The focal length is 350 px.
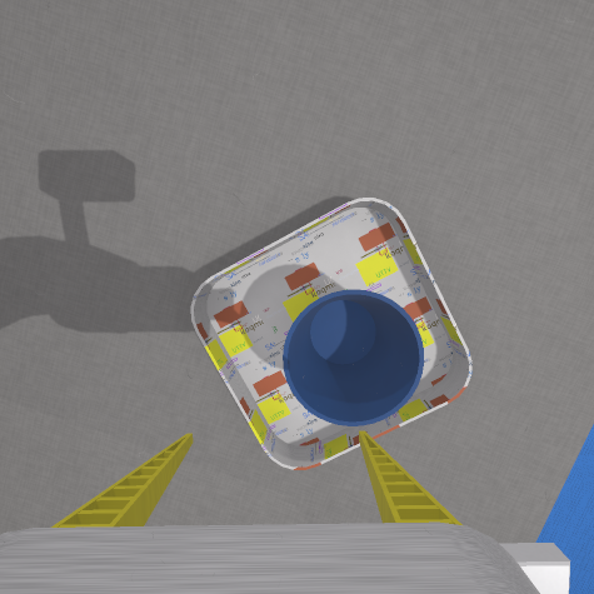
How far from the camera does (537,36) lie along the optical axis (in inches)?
10.68

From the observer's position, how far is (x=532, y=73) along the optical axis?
0.274m

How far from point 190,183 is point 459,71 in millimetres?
230

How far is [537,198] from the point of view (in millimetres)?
284

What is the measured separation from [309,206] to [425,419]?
0.211 meters

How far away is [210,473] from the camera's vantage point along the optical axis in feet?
1.065

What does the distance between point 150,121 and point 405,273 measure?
0.242 m

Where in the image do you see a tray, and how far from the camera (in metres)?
(291, 280), 0.298 metres

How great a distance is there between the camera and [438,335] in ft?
0.974

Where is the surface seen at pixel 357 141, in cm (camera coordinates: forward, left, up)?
(28.6, -4.9, 12.4)

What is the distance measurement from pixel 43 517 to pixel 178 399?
180mm

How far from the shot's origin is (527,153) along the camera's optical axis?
0.920 ft

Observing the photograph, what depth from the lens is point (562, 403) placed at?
301mm

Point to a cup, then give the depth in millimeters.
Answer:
[353,358], 299 millimeters

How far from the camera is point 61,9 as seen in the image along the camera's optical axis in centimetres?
28.8

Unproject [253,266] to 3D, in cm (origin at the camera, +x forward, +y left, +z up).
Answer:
(29.9, 3.6, 2.5)
